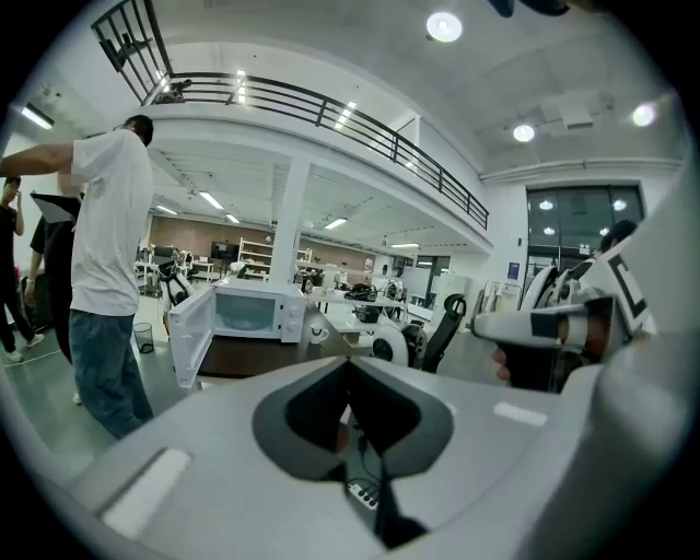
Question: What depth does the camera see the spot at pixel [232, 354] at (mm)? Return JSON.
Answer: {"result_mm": 548}

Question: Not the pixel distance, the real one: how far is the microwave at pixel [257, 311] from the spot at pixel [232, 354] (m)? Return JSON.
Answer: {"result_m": 0.259}

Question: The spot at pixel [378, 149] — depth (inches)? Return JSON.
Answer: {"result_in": 88.9}

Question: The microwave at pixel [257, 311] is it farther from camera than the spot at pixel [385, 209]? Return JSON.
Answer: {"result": false}

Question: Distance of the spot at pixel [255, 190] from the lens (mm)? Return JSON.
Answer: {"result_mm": 3179}

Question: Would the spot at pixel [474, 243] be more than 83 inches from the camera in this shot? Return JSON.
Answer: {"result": true}

